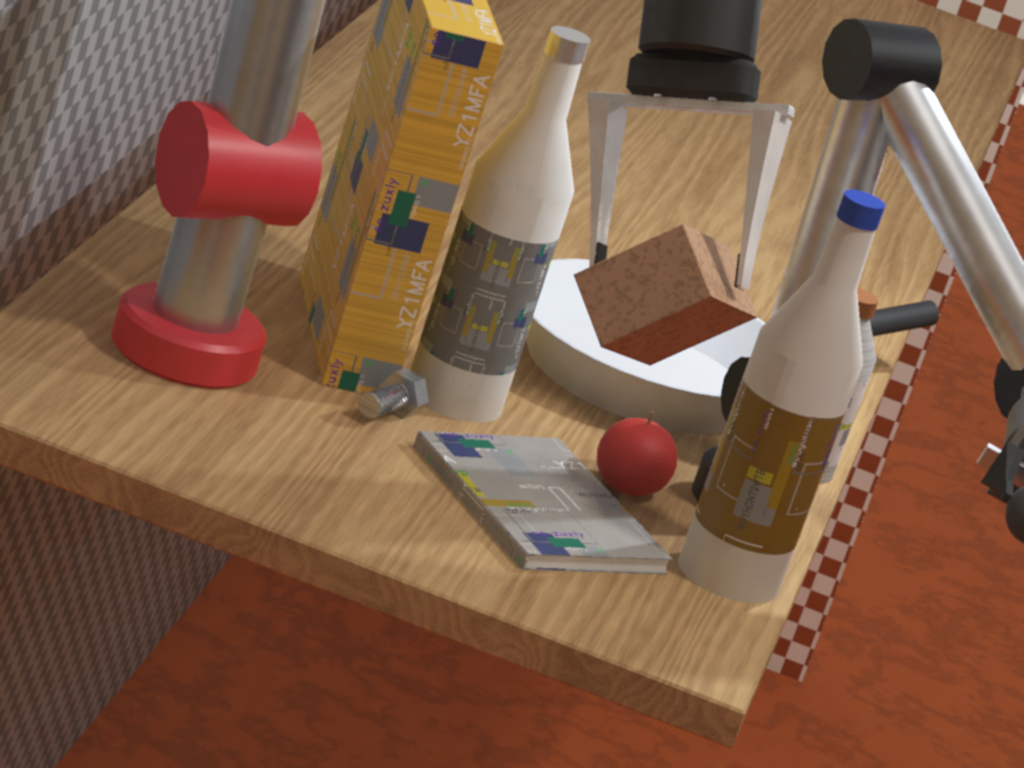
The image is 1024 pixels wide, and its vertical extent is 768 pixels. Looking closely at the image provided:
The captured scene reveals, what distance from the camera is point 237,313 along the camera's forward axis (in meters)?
2.646

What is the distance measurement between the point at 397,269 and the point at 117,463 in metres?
0.300

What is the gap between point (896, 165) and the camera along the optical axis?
3.622 meters

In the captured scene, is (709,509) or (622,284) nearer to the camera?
(622,284)

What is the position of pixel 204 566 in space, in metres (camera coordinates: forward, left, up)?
(4.231, 0.359, -0.213)

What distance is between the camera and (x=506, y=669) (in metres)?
4.327

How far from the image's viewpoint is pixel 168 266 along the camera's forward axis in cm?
262.9

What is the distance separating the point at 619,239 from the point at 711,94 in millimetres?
1047

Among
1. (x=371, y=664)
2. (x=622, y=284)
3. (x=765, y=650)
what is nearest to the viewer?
(x=622, y=284)

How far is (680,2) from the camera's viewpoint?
2.126m

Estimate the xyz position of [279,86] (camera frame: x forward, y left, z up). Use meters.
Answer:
(2.566, 0.165, 0.211)

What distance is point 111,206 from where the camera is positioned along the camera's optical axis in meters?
3.156

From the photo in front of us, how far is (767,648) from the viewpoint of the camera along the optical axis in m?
2.516

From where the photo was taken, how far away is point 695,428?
9.264 ft

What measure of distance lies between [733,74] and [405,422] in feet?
2.053

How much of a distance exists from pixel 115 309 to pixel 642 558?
1.492ft

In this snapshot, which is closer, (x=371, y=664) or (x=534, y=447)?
(x=534, y=447)
